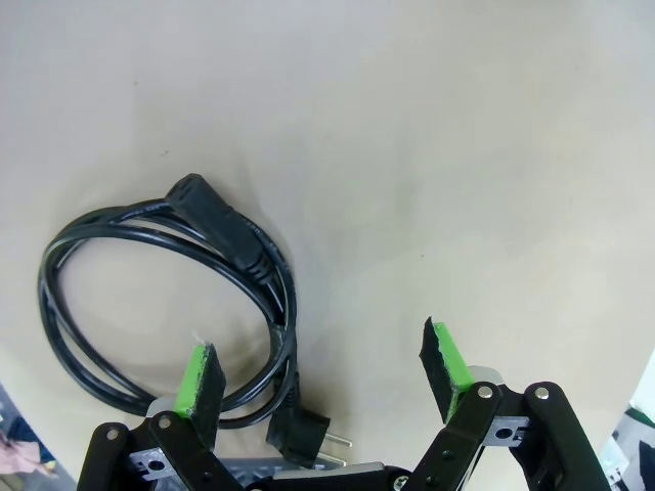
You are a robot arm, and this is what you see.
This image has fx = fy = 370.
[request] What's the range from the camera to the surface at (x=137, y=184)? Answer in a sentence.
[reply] The camera's distance to the surface at (x=137, y=184) comes out to 164 mm.
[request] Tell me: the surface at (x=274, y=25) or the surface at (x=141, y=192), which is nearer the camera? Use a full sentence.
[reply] Between the surface at (x=274, y=25) and the surface at (x=141, y=192), the one that comes first in depth is the surface at (x=274, y=25).
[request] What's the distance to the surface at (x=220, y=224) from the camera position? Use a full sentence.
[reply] The range from the camera to the surface at (x=220, y=224) is 144 mm.
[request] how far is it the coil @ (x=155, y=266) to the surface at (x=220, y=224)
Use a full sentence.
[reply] The vector from the coil @ (x=155, y=266) to the surface at (x=220, y=224) has a length of 64 mm.
